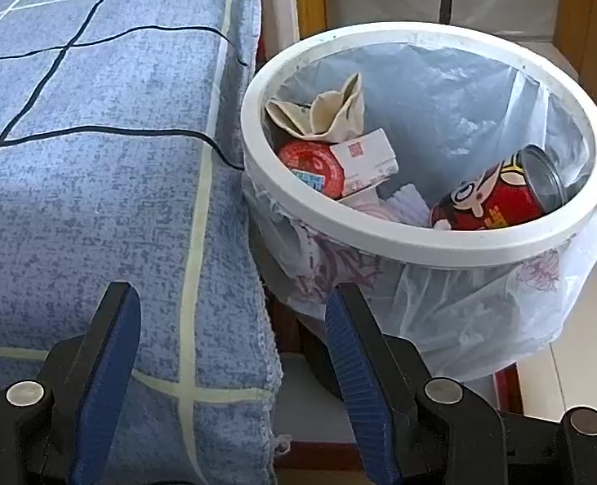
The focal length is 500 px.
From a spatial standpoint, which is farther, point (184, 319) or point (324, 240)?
point (324, 240)

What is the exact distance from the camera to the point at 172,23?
428mm

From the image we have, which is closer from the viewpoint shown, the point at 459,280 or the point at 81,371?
the point at 81,371

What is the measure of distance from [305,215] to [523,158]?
144mm

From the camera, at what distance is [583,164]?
0.953ft

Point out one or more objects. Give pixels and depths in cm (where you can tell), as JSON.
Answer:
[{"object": "small white carton", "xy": [366, 153], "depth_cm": 34.6}, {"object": "red round lid", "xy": [311, 167]}, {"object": "white-rimmed bin", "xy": [397, 242], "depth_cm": 23.2}, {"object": "red cartoon can", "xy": [495, 196], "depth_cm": 29.6}]

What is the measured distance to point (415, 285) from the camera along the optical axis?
25.9 cm

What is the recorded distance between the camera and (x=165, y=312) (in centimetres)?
23.1

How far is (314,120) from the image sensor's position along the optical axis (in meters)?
0.329

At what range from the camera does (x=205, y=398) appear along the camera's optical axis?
9.08 inches

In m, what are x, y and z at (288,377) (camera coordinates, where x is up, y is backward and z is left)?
(-0.134, -0.487, 0.007)

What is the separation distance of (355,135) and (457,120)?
10.0 cm

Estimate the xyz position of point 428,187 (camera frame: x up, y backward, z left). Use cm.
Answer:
(4.6, -43.1, -11.5)

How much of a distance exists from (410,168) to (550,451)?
1.233 ft

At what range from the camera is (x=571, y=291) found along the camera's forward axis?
282mm

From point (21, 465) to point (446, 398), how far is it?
6.8cm

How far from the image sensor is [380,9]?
4.696ft

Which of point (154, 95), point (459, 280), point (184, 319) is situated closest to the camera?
point (184, 319)
